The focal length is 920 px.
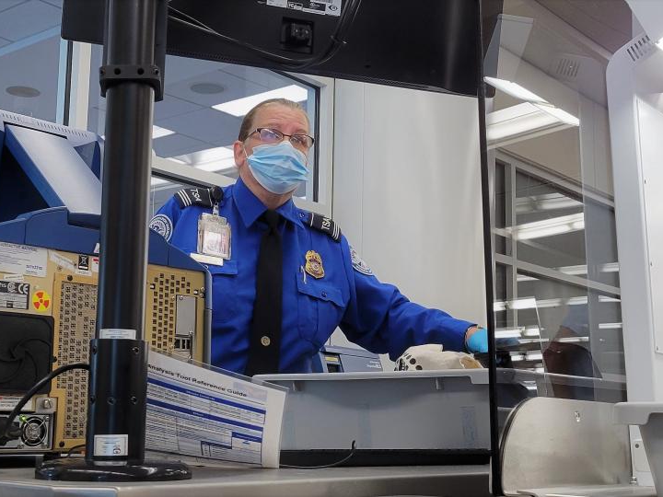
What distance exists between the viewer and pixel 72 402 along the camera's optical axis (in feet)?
3.51

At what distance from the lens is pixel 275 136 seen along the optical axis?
235 cm

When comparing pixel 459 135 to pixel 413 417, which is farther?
pixel 459 135

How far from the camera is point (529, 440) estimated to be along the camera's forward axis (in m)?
0.90

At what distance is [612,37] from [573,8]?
19cm

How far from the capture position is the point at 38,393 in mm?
1036

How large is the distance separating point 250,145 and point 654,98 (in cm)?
132

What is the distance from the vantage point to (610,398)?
106 centimetres

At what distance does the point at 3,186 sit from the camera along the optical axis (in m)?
1.33

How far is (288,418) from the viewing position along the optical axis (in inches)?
51.2

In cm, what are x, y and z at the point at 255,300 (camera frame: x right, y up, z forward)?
(-16, -11, 196)

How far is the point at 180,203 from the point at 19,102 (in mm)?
1979

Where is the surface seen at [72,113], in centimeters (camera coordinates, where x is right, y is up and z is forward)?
(-109, 57, 392)

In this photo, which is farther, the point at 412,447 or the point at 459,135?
the point at 459,135

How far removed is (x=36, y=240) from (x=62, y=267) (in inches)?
1.7

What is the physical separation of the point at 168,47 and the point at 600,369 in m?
0.65

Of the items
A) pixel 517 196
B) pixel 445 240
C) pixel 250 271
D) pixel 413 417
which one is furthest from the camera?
pixel 445 240

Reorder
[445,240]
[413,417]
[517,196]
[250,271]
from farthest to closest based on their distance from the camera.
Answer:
[445,240], [250,271], [413,417], [517,196]

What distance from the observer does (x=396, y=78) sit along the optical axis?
4.09 ft

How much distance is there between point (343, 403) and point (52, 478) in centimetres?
57

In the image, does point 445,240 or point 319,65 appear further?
point 445,240

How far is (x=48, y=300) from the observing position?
1.06m

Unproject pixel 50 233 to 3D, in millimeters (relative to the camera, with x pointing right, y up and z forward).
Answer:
(-326, 18, 1080)
